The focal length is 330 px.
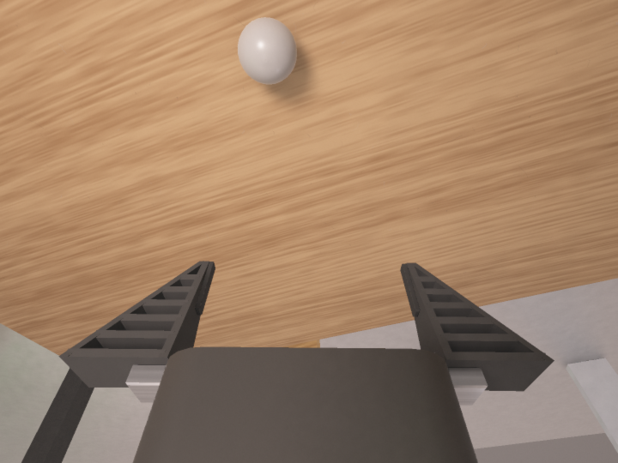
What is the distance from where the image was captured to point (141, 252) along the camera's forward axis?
53.9 cm

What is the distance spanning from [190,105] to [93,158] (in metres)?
0.153

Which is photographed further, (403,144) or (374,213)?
(374,213)

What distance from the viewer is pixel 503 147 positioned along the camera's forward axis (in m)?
0.429

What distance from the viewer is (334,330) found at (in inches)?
28.23

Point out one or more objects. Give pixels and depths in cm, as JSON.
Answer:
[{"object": "ball", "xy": [267, 51], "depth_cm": 29.5}]

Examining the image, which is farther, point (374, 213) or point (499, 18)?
point (374, 213)

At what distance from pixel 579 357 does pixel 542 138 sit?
100.27 inches

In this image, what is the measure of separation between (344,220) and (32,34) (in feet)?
1.358

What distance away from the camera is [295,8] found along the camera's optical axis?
0.320 m

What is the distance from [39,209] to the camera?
0.474 meters

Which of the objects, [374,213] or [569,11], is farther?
[374,213]

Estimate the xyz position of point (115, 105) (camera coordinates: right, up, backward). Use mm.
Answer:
(-221, 143, -378)

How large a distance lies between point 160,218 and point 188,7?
0.281m

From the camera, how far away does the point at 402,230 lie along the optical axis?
0.523 metres

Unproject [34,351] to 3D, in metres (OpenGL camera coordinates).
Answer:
(-1.613, -0.704, -1.952)

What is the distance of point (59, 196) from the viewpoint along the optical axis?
46.0 cm

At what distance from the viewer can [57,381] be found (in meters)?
2.223
